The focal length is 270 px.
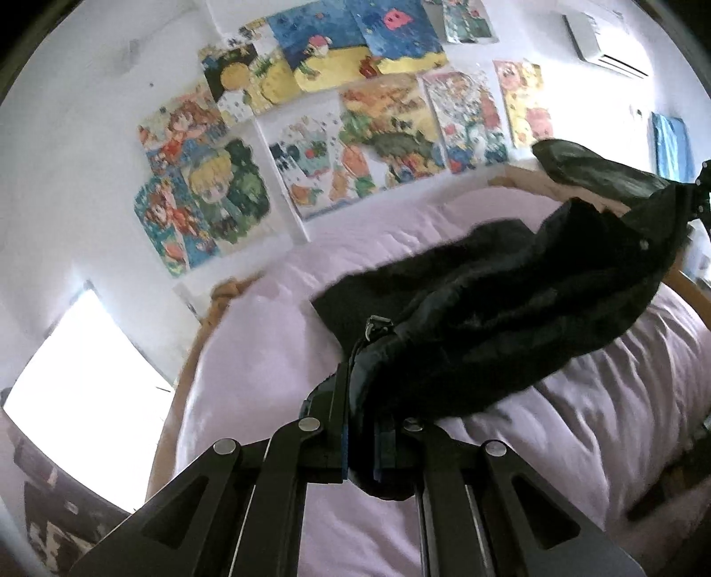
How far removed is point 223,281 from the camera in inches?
35.92

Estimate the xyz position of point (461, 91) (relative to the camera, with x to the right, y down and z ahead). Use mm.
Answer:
(357, -699, 663)

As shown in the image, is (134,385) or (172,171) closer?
(172,171)

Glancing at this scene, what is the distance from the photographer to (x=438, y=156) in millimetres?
787

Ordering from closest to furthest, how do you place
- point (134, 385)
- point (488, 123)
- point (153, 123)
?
1. point (153, 123)
2. point (488, 123)
3. point (134, 385)

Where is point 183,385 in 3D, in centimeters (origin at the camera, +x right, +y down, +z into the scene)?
(-35.7, 18.1, 46.1)

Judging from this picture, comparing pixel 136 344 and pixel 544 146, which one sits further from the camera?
pixel 136 344

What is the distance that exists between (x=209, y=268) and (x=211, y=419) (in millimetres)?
689

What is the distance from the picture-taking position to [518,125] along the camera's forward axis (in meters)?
0.729

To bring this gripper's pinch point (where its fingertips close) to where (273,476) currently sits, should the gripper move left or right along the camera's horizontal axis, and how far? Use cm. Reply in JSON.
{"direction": "left", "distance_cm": 1.9}

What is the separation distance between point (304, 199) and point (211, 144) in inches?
14.44

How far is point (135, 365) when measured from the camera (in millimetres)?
1038

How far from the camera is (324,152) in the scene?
2.439 ft

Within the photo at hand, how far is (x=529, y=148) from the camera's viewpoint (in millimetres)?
778

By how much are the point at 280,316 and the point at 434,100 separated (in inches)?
31.82

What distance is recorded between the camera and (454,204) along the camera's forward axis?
2.532 feet

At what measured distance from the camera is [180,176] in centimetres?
69.6

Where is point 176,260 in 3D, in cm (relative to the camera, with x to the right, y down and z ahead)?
(-66.3, -14.1, 84.5)

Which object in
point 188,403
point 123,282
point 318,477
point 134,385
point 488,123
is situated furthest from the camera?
point 134,385

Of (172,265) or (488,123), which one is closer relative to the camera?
(488,123)

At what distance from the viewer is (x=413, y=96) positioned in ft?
2.198

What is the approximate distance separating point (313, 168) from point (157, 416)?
1.430m

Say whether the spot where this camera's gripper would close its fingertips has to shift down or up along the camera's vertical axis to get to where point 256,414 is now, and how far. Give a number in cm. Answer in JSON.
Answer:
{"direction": "down", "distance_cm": 12.7}

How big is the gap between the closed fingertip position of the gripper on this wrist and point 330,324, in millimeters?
367

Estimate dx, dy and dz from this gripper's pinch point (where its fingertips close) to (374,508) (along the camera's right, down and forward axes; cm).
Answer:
(1.9, 16.7, 7.2)

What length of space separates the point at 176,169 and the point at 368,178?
647 millimetres

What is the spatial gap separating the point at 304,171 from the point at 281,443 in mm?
833
